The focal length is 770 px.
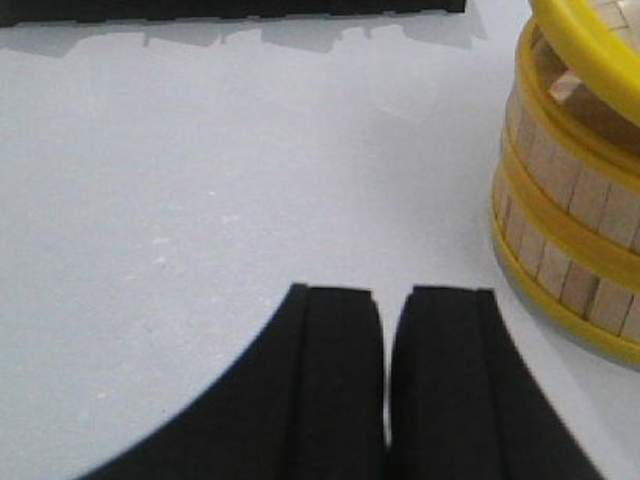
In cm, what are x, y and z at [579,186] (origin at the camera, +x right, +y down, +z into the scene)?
(12.6, -2.5, 36.3)

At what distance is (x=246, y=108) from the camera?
57.9cm

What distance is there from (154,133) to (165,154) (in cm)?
2.5

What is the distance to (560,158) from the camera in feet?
1.20

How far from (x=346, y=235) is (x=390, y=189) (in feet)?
0.17

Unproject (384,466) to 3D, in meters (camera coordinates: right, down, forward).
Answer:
(0.007, 0.024, 0.083)

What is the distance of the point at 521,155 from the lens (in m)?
0.41

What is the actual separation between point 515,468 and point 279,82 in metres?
0.54

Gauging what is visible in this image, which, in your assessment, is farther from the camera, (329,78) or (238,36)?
(238,36)

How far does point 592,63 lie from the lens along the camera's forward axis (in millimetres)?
309

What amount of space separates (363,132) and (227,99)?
110mm

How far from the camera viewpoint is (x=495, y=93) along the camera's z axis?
1.918 feet

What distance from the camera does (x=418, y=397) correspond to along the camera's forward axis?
0.294ft

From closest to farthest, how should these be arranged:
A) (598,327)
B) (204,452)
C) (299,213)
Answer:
(204,452), (598,327), (299,213)

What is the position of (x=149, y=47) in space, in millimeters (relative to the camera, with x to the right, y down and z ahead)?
(-140, -159, 636)

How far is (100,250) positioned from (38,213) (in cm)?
5.7

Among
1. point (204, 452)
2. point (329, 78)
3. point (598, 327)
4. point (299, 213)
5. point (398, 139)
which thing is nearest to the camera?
point (204, 452)

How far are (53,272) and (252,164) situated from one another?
14.3cm

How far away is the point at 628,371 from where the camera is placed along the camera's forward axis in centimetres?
41.1

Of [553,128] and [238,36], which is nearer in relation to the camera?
[553,128]

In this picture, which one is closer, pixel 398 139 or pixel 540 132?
pixel 540 132

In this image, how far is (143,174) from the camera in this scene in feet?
1.74

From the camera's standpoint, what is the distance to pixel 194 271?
47.0 centimetres
